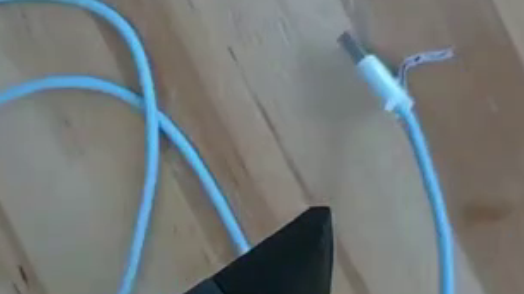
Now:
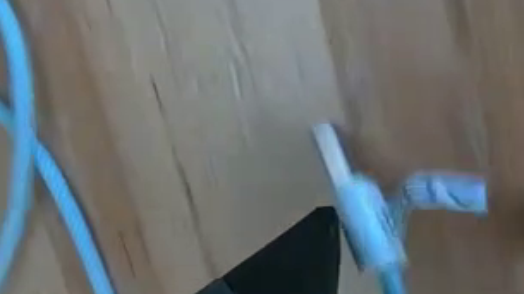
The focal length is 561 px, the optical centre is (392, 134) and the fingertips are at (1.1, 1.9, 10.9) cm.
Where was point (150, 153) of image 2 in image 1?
[234, 96]
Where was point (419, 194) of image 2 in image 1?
[410, 62]
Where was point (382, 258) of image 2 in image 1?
[396, 99]
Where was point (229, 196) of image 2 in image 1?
[294, 111]
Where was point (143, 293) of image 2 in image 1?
[248, 204]
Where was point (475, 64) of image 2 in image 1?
out of view
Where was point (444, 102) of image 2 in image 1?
[413, 3]
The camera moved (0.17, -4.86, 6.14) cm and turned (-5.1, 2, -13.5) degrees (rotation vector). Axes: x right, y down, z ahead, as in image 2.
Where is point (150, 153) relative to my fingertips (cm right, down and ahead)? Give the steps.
In image 1: (234, 96)
Lens distortion: small
With the camera's turn undone = (234, 96) rotated by (5.1, -2, 13.5) degrees = (230, 6)
Shift in y = 6 − 153 = -147 px
Pixels from centre = 6 − 134 = -128 px
Depth = (focal length × move down − pixels from centre × move ahead) ÷ shift = (561 × (-4.86) − (-128) × 6.14) ÷ (-147) = (-2726.46 − (-785.92)) ÷ (-147) = -1940.54 ÷ (-147) = 13.2 cm
Right of the camera = (x − centre x) × depth ÷ focal length = (150 − 392) × 13.2 ÷ 561 = -5.7 cm
Down from the camera = (y − centre y) × depth ÷ focal length = (153 − 134) × 13.2 ÷ 561 = 0.4 cm
From the fingertips = (right, down, depth) − fingertips = (-5.7, 0.4, 13.2) − (1.1, 1.9, 10.9) = (-6.8, -1.5, 2.3) cm
Is that point where the fingertips would close? no
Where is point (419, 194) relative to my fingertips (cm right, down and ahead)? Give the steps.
In image 1: (410, 62)
Lens distortion: small
With the camera's turn undone = (410, 62) rotated by (5.1, -2, 13.5) degrees = (413, 15)
Shift in y = 15 − 194 = -179 px
Pixels from centre = 15 − 134 = -119 px
Depth = (focal length × move down − pixels from centre × move ahead) ÷ shift = (561 × (-4.86) − (-119) × 6.14) ÷ (-179) = (-2726.46 − (-730.66)) ÷ (-179) = -1995.8 ÷ (-179) = 11.1 cm
Right of the camera = (x − centre x) × depth ÷ focal length = (419 − 392) × 11.1 ÷ 561 = 0.5 cm
Down from the camera = (y − centre y) × depth ÷ focal length = (194 − 134) × 11.1 ÷ 561 = 1.2 cm
From the fingertips = (right, down, depth) − fingertips = (0.5, 1.2, 11.1) − (1.1, 1.9, 10.9) = (-0.6, -0.7, 0.2) cm
Is that point where the fingertips would close? yes
